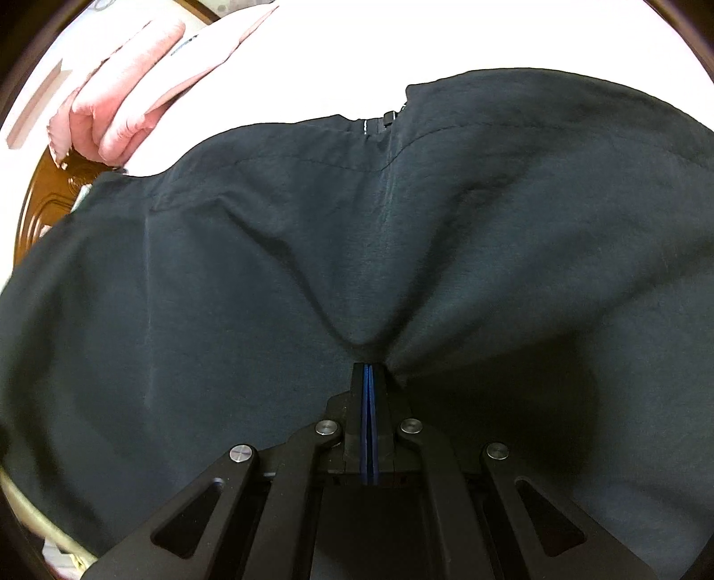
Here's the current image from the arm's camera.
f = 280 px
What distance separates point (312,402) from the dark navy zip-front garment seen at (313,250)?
Approximately 77 mm.
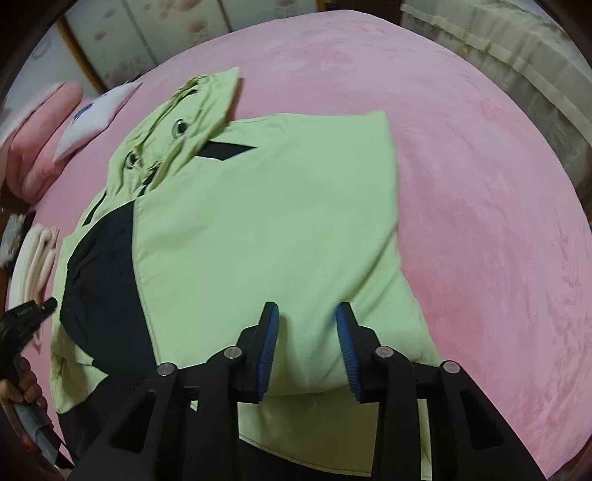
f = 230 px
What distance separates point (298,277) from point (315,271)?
Approximately 12 mm.
